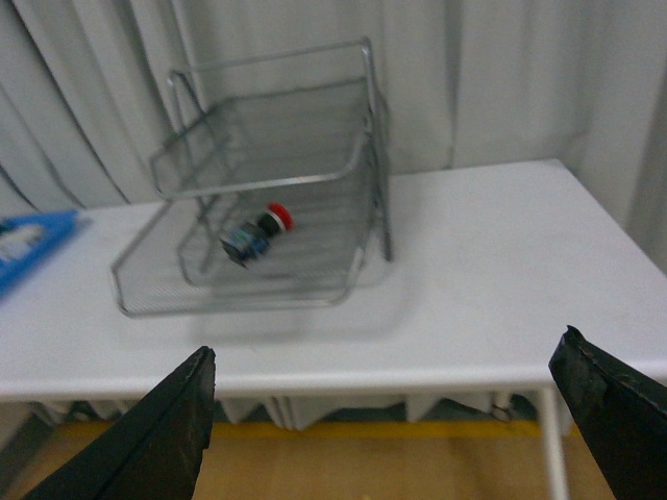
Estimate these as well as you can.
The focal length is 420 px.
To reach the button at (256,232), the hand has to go left.
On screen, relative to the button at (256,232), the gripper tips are lower.
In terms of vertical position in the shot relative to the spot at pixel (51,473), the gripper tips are further up.
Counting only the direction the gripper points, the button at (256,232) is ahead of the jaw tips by 33.2 centimeters.
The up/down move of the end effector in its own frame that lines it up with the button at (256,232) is 13.8 centimeters down.
